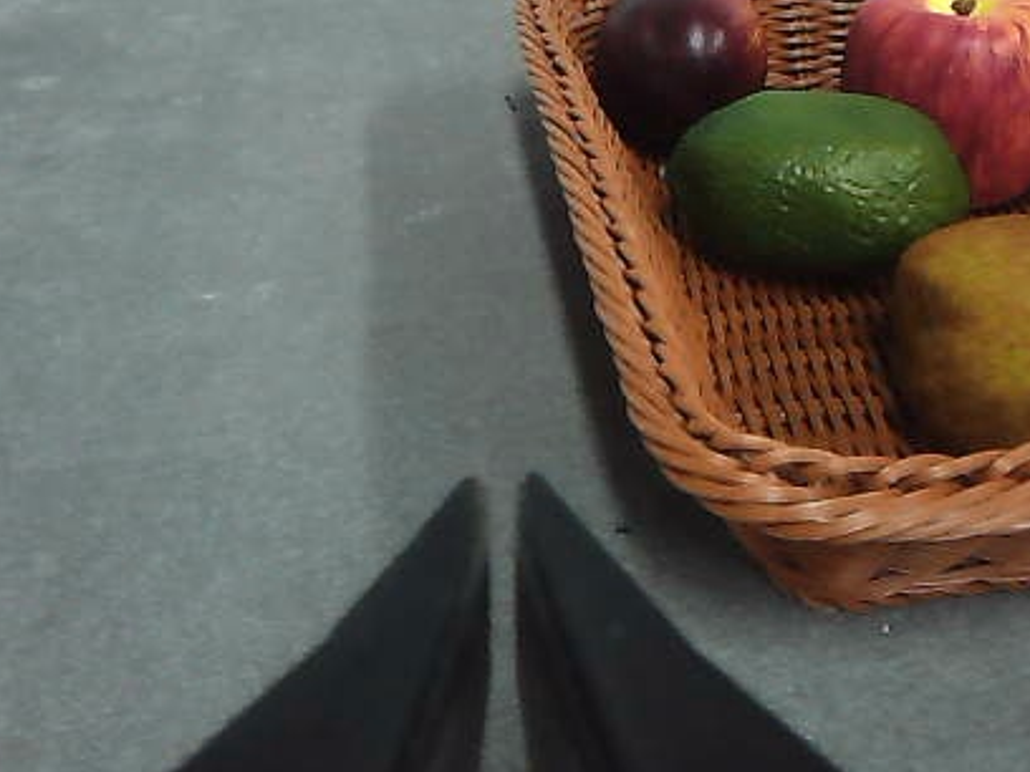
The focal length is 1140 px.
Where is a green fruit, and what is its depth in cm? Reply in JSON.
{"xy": [819, 175], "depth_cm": 31.6}
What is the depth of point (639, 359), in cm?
23.5
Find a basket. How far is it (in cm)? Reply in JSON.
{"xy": [687, 389], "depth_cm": 22.3}
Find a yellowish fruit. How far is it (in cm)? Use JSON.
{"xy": [1021, 334], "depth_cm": 25.5}
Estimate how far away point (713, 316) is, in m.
0.331
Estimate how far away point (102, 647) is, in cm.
25.6
